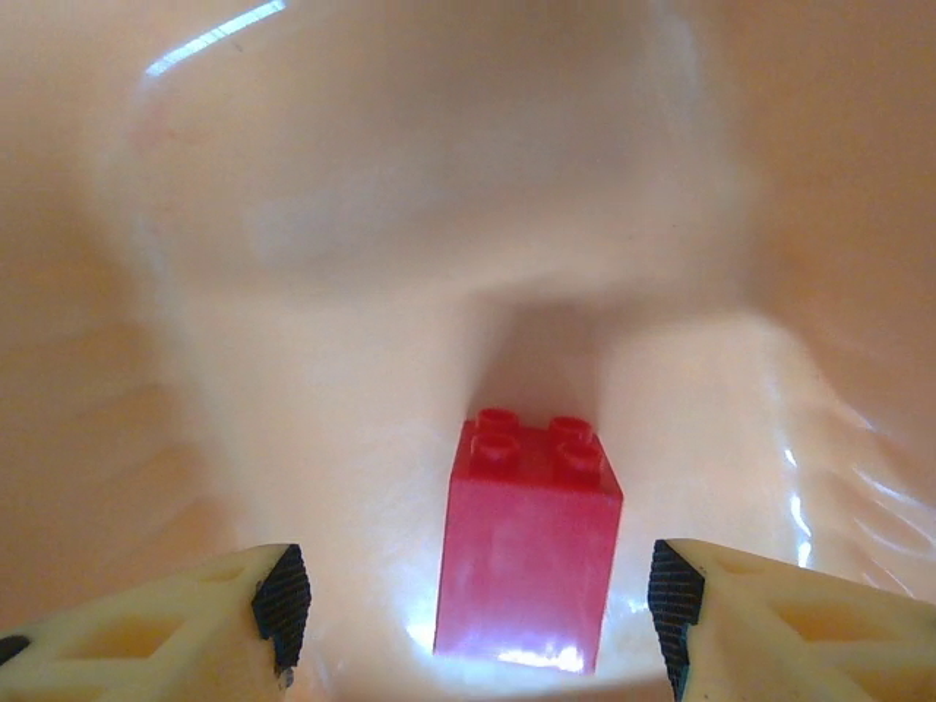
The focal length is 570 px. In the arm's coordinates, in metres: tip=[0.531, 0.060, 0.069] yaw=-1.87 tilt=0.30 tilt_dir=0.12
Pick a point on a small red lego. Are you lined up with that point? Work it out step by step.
Small red lego: at (534, 493)
Where the gripper would land: (486, 535)
Gap right in the picture ≈ 0.009 m
Gap up in the picture ≈ 0.008 m
Picture right, in the arm's axes = (cos(yaw), sin(yaw)) = (cos(-1.87), sin(-1.87)) = (-0.295, -0.956)
Picture up, in the arm's axes = (-sin(yaw), cos(yaw)) = (0.956, -0.295)
Move = gap right · picture right + gap up · picture up = 0.009 · (-0.295, -0.956) + 0.008 · (0.956, -0.295) = (0.005, -0.011) m
Target = tip + move = (0.531, 0.060) + (0.005, -0.011) = (0.536, 0.049) m
Distance to move = √(0.005² + (-0.011)²) = 0.012 m
Lined up (within 0.02 m)? 0.012 < 0.02, so yes
